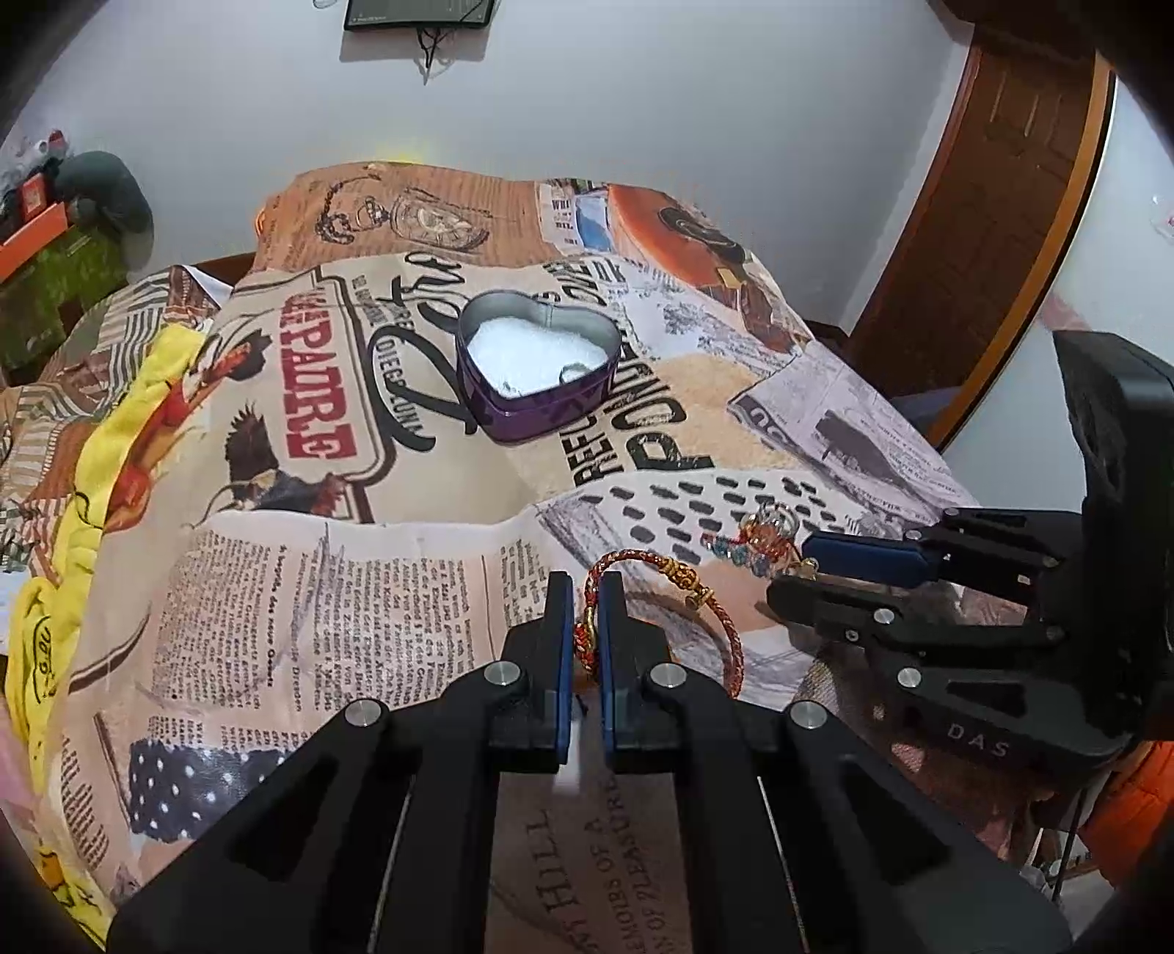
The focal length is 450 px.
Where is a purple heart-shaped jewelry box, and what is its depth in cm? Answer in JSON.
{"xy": [507, 419], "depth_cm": 23.6}
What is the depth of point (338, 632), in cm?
14.2
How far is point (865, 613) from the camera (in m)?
0.124
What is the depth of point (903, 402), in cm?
144.1
